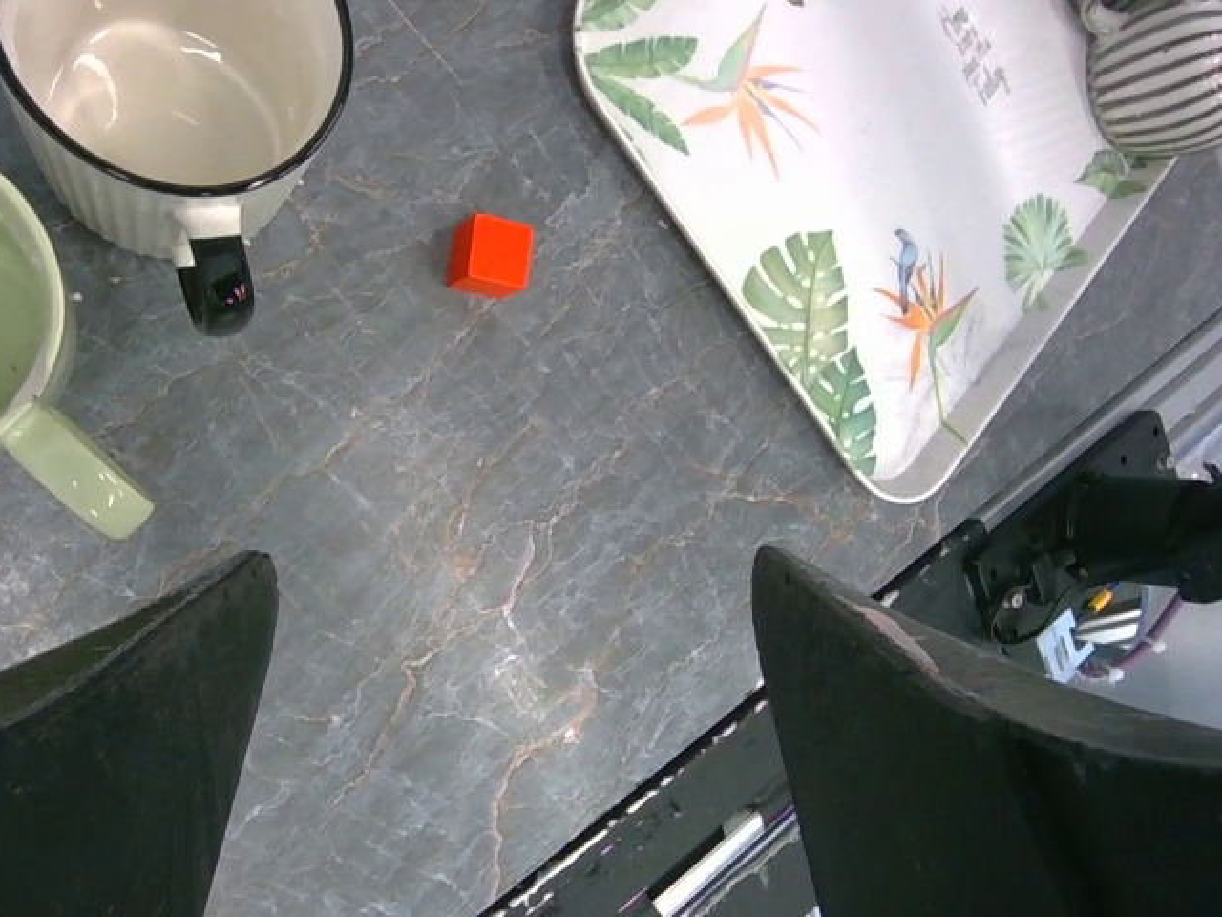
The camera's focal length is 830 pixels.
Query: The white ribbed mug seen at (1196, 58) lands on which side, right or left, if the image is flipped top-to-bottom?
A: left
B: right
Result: B
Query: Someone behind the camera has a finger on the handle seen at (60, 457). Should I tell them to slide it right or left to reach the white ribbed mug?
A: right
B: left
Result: A
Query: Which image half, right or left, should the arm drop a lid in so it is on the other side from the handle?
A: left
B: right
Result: B
